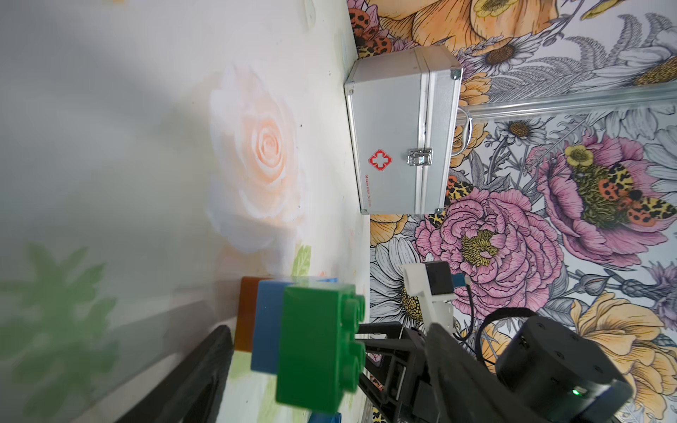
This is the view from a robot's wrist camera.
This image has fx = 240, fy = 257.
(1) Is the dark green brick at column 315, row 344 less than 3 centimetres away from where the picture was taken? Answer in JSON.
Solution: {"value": false}
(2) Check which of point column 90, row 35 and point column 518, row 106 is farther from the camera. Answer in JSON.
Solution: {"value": "point column 518, row 106"}
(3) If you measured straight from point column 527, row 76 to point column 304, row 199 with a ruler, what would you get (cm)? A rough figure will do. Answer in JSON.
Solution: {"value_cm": 68}
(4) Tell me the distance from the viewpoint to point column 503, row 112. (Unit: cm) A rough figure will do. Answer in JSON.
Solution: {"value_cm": 69}
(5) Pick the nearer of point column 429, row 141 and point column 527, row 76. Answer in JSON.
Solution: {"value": "point column 429, row 141"}
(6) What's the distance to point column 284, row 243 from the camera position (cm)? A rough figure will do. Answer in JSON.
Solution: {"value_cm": 16}
